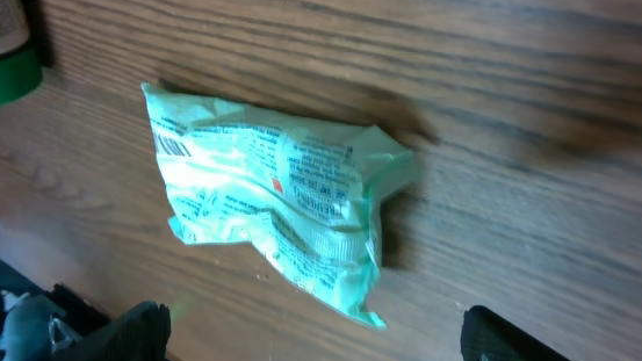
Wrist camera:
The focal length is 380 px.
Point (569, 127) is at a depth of 9.9 cm.
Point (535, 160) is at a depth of 10.7 cm.
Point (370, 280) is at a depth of 13.5 cm.
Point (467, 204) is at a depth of 12.5 cm.
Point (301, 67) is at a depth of 13.2 cm.
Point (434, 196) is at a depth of 13.0 cm.
